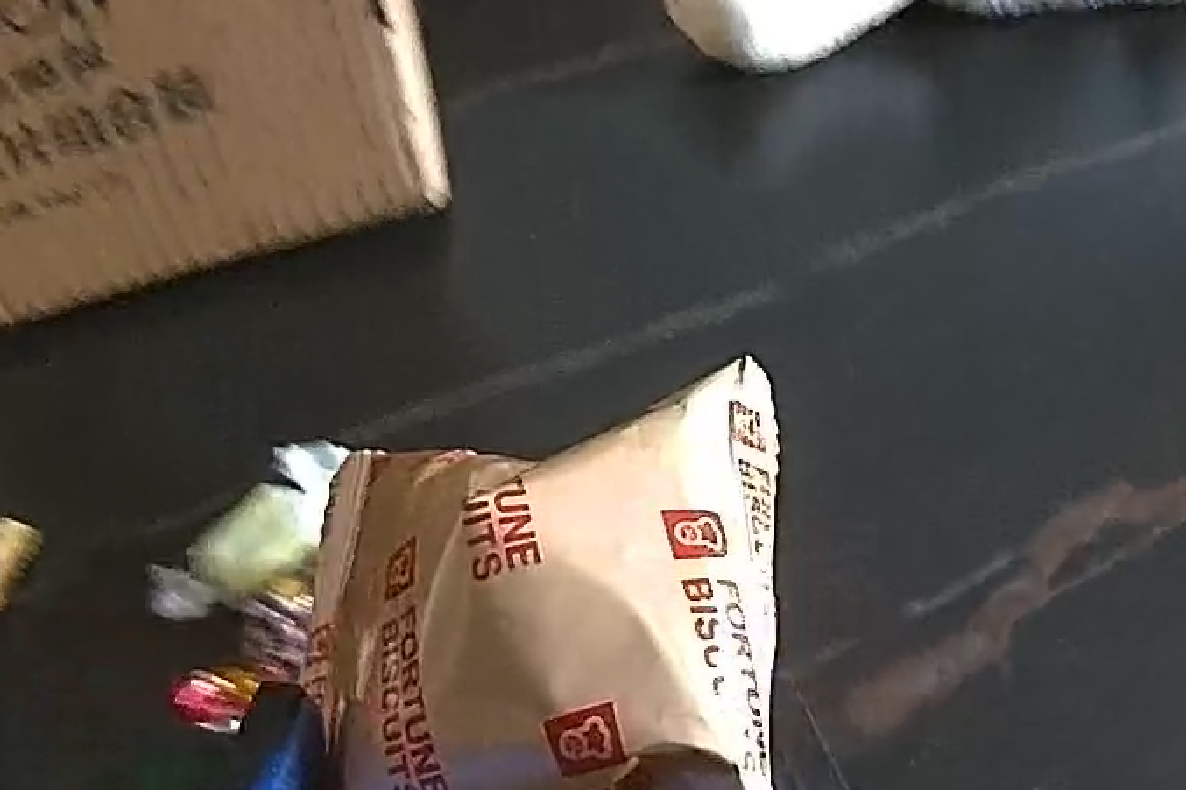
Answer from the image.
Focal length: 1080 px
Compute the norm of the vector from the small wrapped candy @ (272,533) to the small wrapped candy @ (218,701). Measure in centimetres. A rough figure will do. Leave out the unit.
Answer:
4
